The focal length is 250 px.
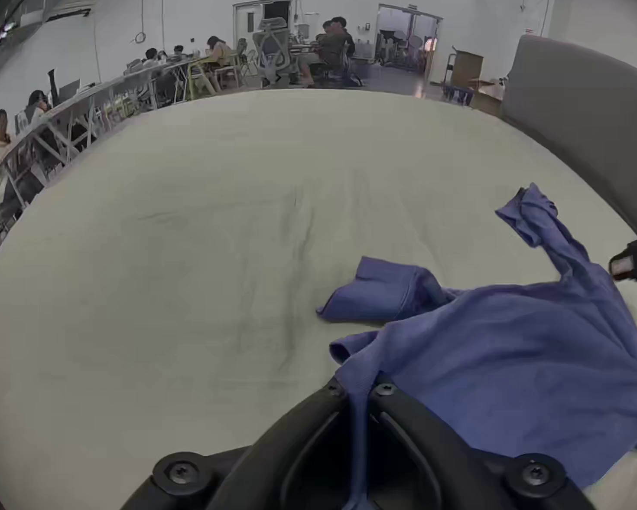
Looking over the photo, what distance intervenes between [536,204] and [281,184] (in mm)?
442

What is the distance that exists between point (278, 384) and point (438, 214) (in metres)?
0.277

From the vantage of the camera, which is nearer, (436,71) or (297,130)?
(297,130)

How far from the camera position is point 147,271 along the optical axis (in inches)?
9.51

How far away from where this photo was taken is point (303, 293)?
0.219m

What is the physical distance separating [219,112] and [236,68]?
4842 millimetres

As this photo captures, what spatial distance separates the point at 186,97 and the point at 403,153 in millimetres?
4752

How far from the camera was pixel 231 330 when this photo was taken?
0.641 feet

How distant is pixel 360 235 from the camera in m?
0.269

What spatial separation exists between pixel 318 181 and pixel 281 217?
9.5 cm

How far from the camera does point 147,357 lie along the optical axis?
0.576 feet

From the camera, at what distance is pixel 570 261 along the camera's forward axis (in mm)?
231

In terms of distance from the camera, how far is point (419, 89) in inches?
170.65

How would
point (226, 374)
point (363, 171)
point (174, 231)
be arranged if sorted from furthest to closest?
point (363, 171), point (174, 231), point (226, 374)

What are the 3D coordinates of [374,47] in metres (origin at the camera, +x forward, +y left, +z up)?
(4.624, -1.151, 5.185)

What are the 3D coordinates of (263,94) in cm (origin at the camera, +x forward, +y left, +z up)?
(86.4, 24.6, 64.7)

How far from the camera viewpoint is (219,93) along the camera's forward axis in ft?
12.090

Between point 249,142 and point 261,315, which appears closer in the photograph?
point 261,315

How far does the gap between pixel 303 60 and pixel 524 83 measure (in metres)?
3.383

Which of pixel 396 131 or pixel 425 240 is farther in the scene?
pixel 396 131

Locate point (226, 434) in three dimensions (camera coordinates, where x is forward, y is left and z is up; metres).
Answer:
(0.138, 0.070, -0.124)

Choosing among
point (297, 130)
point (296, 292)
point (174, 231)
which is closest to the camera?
point (296, 292)

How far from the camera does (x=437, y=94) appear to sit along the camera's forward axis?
13.714 feet
